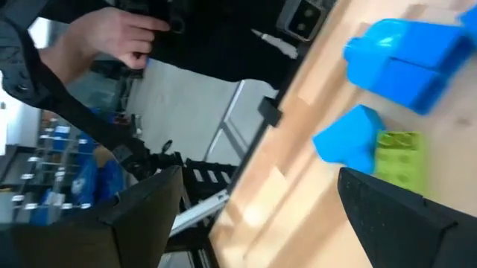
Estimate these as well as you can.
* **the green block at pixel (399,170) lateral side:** right
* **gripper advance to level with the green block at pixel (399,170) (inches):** 3
